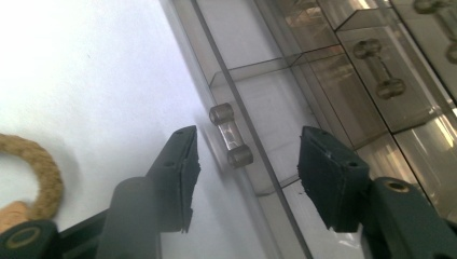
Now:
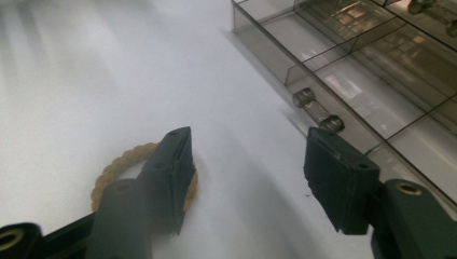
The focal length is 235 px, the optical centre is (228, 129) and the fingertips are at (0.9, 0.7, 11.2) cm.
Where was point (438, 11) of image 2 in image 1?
[376, 64]
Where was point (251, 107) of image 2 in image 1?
[162, 105]
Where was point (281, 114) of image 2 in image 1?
[195, 123]
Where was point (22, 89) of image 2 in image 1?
out of view
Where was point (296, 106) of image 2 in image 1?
[212, 121]
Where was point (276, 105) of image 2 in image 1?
[192, 109]
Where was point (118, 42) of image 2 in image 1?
out of view
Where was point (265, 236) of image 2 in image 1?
out of view
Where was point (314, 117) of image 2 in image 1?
[225, 140]
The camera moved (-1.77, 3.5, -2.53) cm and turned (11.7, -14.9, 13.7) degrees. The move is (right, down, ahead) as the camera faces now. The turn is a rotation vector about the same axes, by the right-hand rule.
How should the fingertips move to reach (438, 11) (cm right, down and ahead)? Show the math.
In image 1: (376, 64)
Lens distortion: small
Without the rotation = (376, 64) rotated by (-11.7, 14.9, -13.7) degrees = (448, 59)
Parallax in y = 59 - 11 = 48 px
Pixels from centre = 59 - 129 = -70 px
Depth = (focal length × move down - pixels from centre × move ahead) / parallax = (235 × 3.5 - (-70) × (-2.53)) / 48 = (822.5 - 177.1) / 48 = 645.4 / 48 = 13.4 cm
Right of the camera = (x - centre x) × depth / focal length = (438 - 228) × 13.4 / 235 = 12.0 cm
Down from the camera = (y - centre y) × depth / focal length = (11 - 129) × 13.4 / 235 = -6.7 cm
From the fingertips = (right, down, depth) - fingertips = (12.0, -6.7, 13.4) - (0.9, 0.7, 11.2) = (11.1, -7.4, 2.2) cm
Is that point where the fingertips would close? no
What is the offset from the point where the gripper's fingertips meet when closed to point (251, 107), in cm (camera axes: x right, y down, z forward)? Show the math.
In image 1: (162, 105)
Lens distortion: small
Without the rotation = (162, 105) rotated by (-11.7, 14.9, -13.7) degrees = (226, 162)
Parallax in y = 162 - 107 = 55 px
Pixels from centre = 162 - 129 = 33 px
Depth = (focal length × move down - pixels from centre × move ahead) / parallax = (235 × 3.5 - 33 × (-2.53)) / 55 = (822.5 - (-83.49)) / 55 = 905.99 / 55 = 16.5 cm
Right of the camera = (x - centre x) × depth / focal length = (251 - 228) × 16.5 / 235 = 1.6 cm
Down from the camera = (y - centre y) × depth / focal length = (107 - 129) × 16.5 / 235 = -1.5 cm
From the fingertips = (right, down, depth) - fingertips = (1.6, -1.5, 16.5) - (0.9, 0.7, 11.2) = (0.7, -2.2, 5.3) cm
Is that point where the fingertips would close? no
